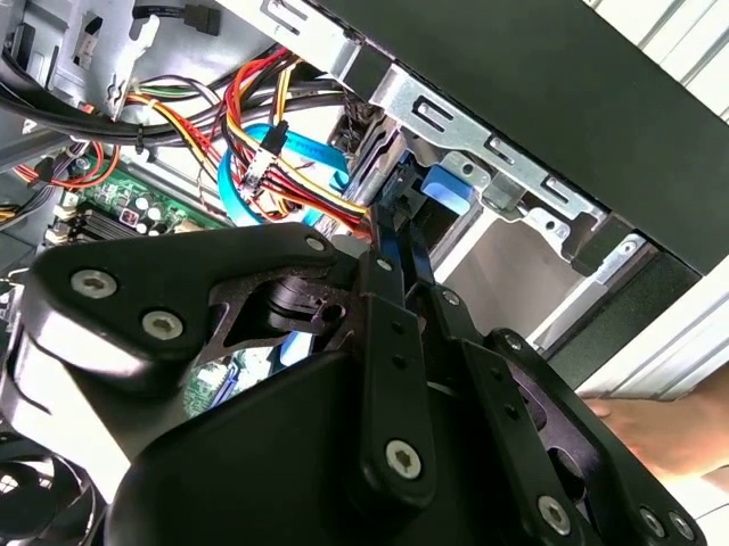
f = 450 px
Between the surface at (40, 524) and the surface at (148, 80), the one lying at greater depth is the surface at (40, 524).
Between the surface at (188, 518) and the surface at (698, 341), the one lying at greater depth is the surface at (698, 341).
Between the surface at (665, 35) and the surface at (643, 403), the one lying at greater depth is the surface at (643, 403).
